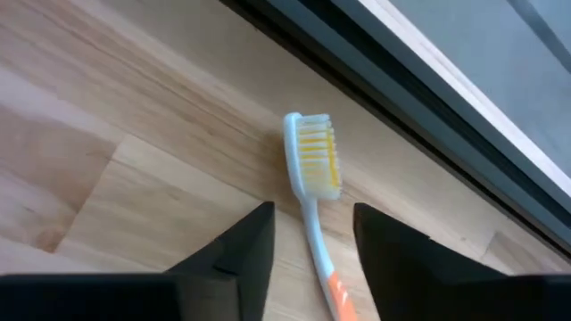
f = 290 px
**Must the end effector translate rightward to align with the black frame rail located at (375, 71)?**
yes

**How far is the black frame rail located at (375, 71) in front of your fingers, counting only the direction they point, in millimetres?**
about 9 mm

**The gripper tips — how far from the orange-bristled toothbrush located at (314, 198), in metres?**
about 0.007 m

